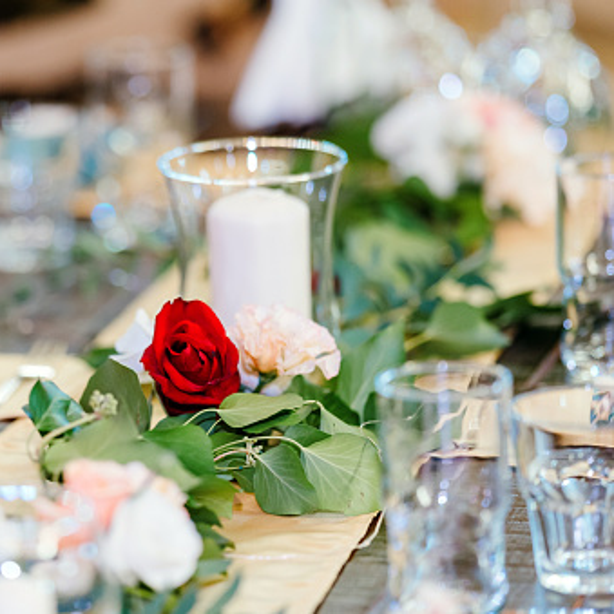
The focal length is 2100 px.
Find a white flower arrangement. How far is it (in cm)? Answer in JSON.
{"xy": [471, 149], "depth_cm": 183.9}
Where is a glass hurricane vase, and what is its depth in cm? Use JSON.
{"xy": [261, 214], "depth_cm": 133.0}
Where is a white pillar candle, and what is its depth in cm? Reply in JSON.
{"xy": [258, 252], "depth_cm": 133.3}
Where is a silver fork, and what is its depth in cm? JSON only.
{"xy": [22, 375], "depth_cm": 147.6}
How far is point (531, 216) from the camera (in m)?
1.83
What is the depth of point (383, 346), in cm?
130.8
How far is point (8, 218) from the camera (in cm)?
181.0
